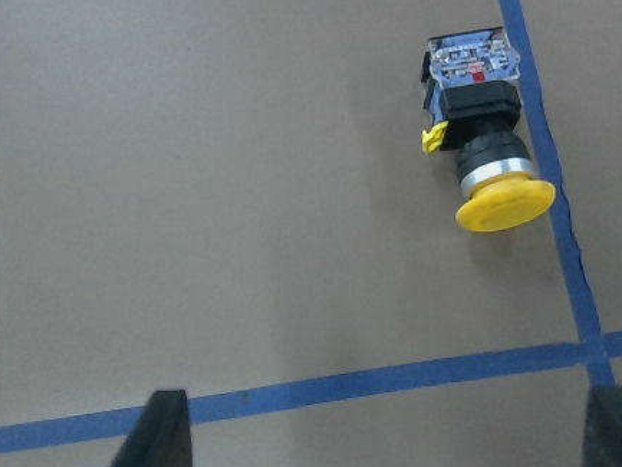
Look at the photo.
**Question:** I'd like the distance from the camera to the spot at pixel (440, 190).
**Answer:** About 28 centimetres.

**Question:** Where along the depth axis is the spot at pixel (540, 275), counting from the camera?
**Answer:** About 27 centimetres.

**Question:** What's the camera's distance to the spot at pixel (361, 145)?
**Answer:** About 29 centimetres.

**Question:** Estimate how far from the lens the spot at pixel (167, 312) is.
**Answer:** About 27 centimetres.

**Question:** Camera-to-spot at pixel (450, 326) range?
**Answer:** About 27 centimetres.

